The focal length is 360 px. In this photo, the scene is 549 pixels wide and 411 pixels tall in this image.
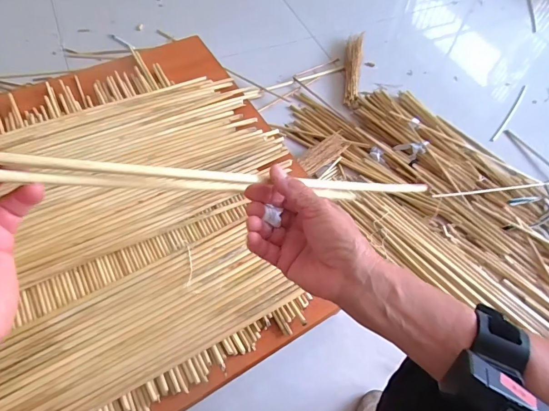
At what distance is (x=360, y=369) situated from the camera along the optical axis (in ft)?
2.23

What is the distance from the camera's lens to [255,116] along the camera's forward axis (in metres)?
0.71

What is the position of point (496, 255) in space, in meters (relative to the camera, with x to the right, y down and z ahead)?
(0.513, 0.115, 0.834)

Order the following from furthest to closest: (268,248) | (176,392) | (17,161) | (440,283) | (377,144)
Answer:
(377,144), (440,283), (176,392), (268,248), (17,161)

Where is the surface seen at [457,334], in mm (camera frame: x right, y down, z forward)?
(135, 96, 268)

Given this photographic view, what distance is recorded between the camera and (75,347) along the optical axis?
47.3 centimetres

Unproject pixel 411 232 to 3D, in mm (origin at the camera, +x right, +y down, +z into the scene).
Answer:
(315, 62, 831)

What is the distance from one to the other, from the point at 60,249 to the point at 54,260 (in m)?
0.02

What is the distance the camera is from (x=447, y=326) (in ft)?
0.89

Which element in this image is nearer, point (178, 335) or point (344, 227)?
point (344, 227)

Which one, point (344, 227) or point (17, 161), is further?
point (344, 227)

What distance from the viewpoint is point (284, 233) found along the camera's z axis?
0.35 m

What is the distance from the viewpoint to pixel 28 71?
3.470ft

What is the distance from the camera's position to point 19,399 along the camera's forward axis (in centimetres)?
43.8

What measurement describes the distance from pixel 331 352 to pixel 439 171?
0.52 m

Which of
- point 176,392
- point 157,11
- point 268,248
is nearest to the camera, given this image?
point 268,248

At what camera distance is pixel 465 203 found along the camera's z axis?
0.88m

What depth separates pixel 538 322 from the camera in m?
0.76

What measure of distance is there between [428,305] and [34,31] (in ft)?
4.46

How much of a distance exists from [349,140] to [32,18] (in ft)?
3.54

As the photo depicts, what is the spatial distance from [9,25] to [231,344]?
124.2 centimetres

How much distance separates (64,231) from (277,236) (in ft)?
1.25

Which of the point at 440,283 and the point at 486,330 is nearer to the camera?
the point at 486,330
